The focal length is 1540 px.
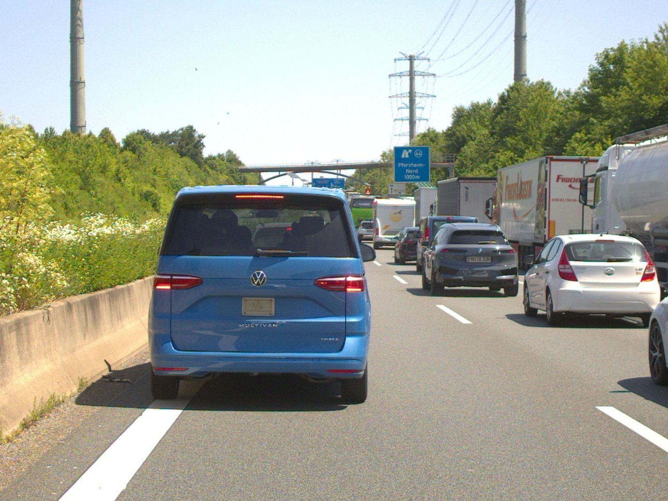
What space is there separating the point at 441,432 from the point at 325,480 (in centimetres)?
234

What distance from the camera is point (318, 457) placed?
10.3 metres

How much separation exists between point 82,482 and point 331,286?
394 centimetres

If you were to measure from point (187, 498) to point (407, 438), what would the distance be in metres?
2.93

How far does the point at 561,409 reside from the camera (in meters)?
13.3

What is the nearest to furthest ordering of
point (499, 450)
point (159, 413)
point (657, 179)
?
point (499, 450)
point (159, 413)
point (657, 179)

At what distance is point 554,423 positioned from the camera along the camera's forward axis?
39.8 ft

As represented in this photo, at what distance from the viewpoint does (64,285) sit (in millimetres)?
13514

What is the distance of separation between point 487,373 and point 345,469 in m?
7.00

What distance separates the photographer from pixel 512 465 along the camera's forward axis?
9.99 m

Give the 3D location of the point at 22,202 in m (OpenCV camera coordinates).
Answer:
(-2.79, -0.42, 13.69)

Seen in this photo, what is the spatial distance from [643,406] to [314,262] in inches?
132

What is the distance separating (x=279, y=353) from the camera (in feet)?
41.2

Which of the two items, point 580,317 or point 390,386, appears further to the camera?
point 580,317

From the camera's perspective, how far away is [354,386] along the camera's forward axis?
1331 centimetres

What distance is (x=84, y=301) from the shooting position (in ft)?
48.5

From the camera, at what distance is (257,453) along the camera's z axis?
1041 cm

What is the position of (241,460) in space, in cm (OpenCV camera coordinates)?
(-61, 138, 1010)

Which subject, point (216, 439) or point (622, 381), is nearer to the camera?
point (216, 439)

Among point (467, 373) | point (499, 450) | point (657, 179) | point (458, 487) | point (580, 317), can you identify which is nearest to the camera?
point (458, 487)

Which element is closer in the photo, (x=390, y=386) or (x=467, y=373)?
(x=390, y=386)

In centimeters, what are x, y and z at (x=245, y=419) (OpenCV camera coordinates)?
(-71, 135, 1233)

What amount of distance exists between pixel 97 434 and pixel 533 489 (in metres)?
3.54
